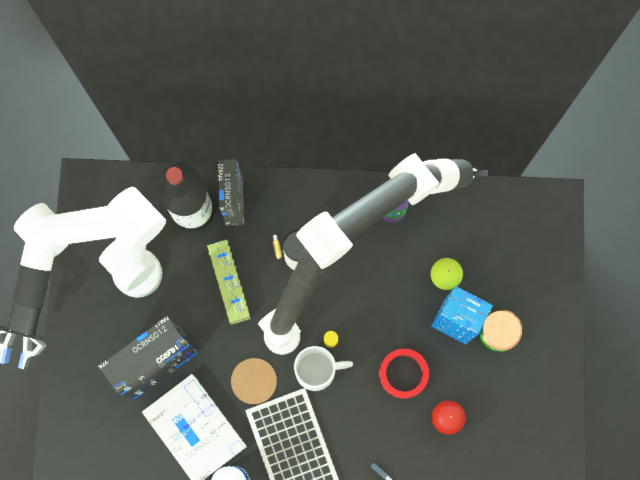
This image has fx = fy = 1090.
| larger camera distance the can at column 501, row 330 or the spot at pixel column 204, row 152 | spot at pixel column 204, row 152 |
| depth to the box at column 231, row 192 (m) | 2.15 |
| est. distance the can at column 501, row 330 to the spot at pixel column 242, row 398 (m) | 0.55 |
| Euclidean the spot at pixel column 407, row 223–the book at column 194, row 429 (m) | 0.62 |
